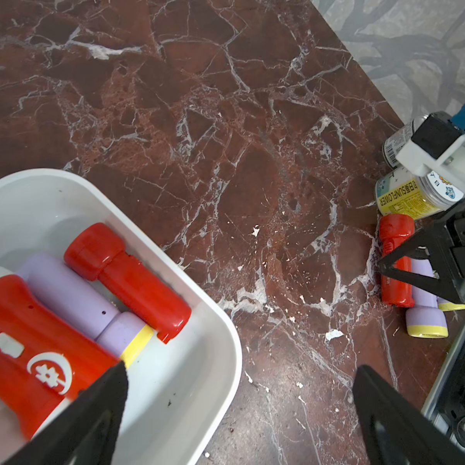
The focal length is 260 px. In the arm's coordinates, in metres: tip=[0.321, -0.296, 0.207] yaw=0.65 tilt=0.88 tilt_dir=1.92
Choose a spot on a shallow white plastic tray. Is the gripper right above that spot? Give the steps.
Shallow white plastic tray: at (212, 402)
Where the gripper would land: (176, 351)
Error right in the picture ≈ 0.027 m
Error up in the picture ≈ -0.037 m
Picture right, in the arm's axes = (cos(yaw), sin(yaw)) = (cos(0.65), sin(0.65)) = (0.796, 0.605)
Picture up, in the arm's axes = (-sin(yaw), cos(yaw)) = (-0.605, 0.796)
Move = error right * picture right + error up * picture up = 0.027 * (0.796, 0.605) + (-0.037) * (-0.605, 0.796) = (0.044, -0.013) m
New position = tip + move = (0.321, -0.296) + (0.044, -0.013) = (0.365, -0.309) m
Distance to move = sqrt(0.044^2 + (-0.013)^2) = 0.046 m
Lined up (within 0.02 m)? 0.046 >= 0.02, so no
